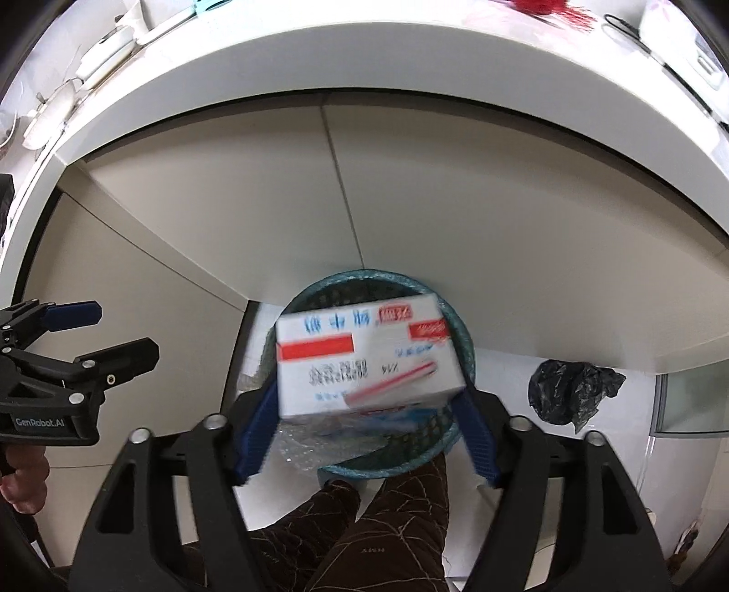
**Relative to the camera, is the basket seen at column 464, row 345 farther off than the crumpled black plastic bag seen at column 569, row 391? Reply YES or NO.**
NO.

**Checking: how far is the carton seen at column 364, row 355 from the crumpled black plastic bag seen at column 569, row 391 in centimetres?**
86.5

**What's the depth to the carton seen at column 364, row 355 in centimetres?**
9.3

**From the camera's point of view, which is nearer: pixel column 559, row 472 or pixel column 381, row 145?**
pixel column 559, row 472

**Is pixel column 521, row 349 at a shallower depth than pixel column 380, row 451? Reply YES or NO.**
NO.

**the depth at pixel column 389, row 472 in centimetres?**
30.3

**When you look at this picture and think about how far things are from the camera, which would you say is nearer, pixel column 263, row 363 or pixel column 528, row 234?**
pixel column 528, row 234

